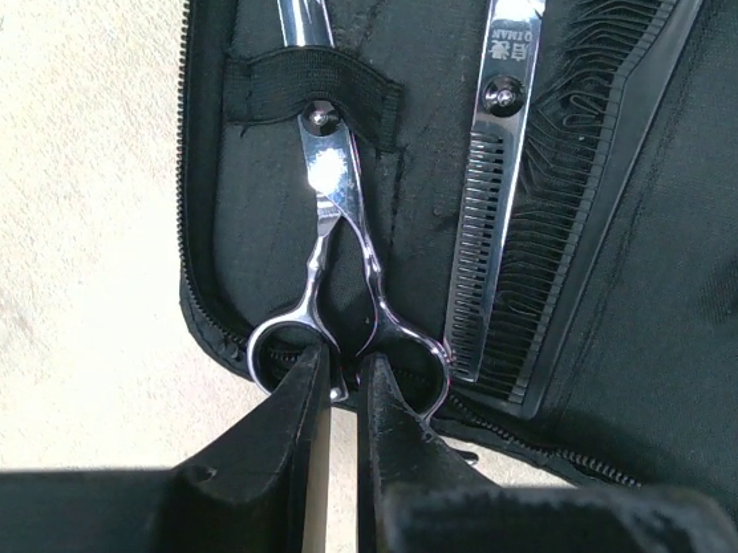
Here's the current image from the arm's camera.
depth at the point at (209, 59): 5.2 in
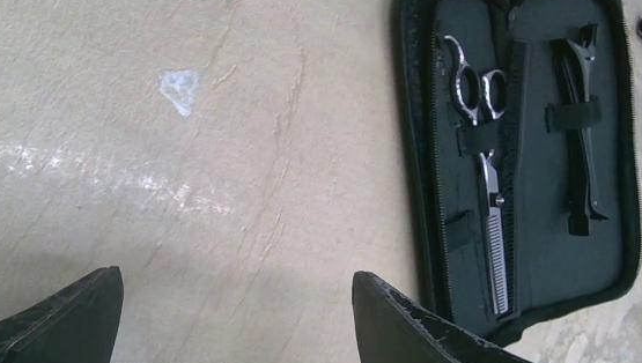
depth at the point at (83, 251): 6.2 in
